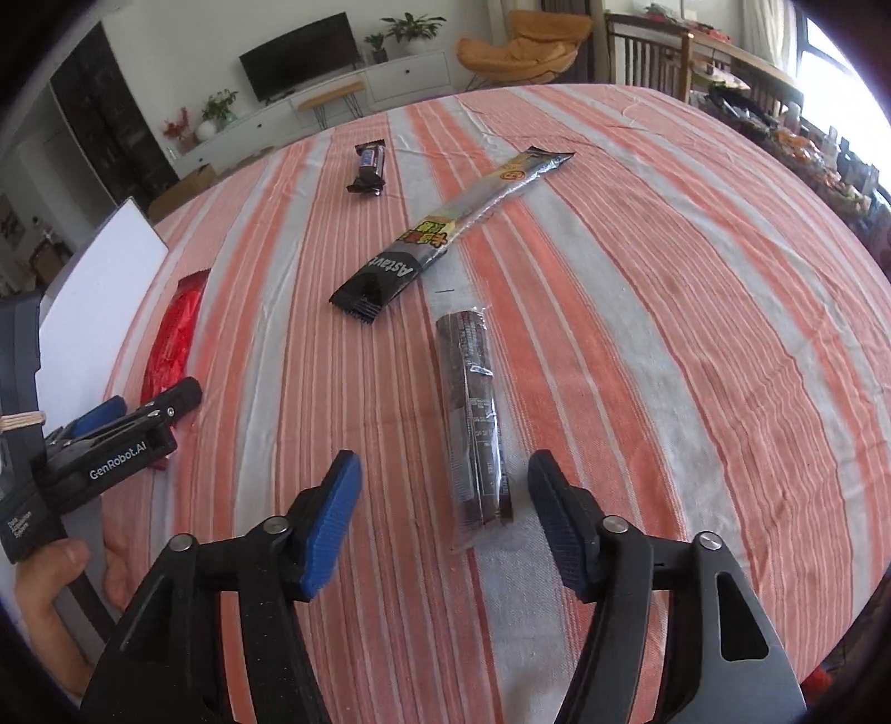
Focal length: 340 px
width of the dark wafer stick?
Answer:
1.9 cm.
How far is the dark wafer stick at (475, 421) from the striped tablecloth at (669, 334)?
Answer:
10.6 cm.
